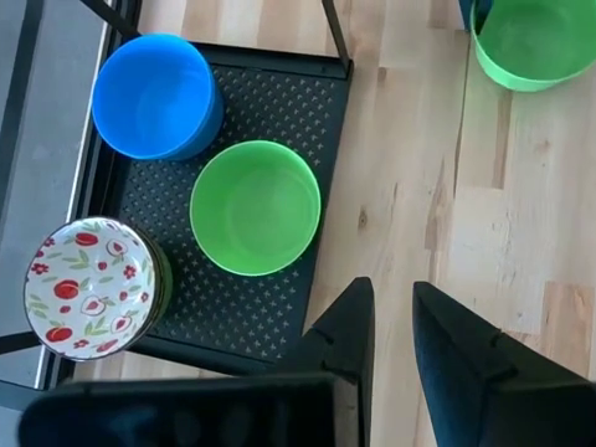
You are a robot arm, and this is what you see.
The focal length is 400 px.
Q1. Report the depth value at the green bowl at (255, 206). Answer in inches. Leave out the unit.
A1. 15.3

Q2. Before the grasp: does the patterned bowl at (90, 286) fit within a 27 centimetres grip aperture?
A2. Yep.

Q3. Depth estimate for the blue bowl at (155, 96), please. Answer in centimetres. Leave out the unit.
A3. 40.9

